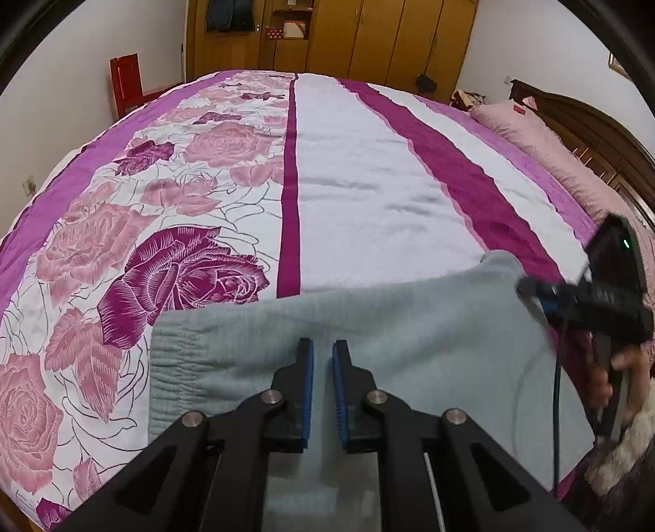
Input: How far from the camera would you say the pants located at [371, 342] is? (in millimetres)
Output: 136 mm
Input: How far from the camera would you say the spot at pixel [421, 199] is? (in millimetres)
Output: 285 mm
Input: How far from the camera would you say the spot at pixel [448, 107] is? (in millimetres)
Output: 1203 mm
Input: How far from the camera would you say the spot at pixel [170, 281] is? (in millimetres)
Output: 151 mm
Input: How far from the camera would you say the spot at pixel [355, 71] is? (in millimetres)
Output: 2026 mm
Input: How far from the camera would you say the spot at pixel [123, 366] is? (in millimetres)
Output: 106 mm
